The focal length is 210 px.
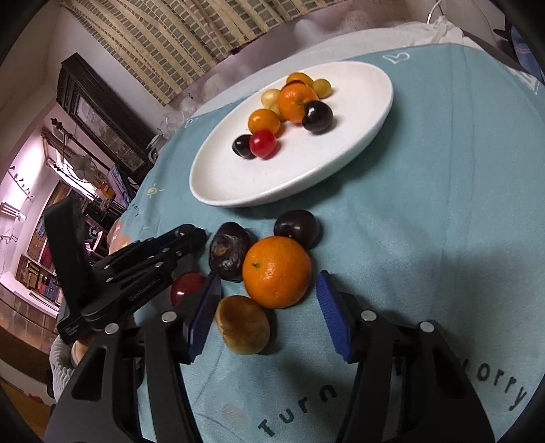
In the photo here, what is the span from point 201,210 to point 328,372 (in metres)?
0.22

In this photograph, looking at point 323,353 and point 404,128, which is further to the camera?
point 404,128

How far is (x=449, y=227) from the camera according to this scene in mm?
87

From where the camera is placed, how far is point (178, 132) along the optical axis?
564 mm

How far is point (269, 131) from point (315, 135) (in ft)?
0.16

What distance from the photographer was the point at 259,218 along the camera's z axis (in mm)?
183

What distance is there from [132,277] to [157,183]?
0.32 m

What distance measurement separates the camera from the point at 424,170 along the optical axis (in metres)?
0.11

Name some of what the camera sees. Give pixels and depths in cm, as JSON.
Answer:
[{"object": "white plate", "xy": [220, 177], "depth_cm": 24.8}, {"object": "orange", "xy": [296, 103], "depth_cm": 18.9}, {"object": "red fruit", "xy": [186, 288], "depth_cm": 14.7}]

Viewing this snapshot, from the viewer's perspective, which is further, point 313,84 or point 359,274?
point 313,84

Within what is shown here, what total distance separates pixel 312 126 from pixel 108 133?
178.9 cm

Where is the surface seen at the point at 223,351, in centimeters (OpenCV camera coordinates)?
(-3.4, 9.7, 13.3)

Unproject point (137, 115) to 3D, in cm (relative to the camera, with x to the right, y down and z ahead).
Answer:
(-105.5, -85.8, 127.2)

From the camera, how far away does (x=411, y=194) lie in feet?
0.37

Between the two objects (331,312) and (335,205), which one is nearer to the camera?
(331,312)

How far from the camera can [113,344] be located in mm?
51

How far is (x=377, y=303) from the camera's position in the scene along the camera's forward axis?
96 mm

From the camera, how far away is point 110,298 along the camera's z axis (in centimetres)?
10.6
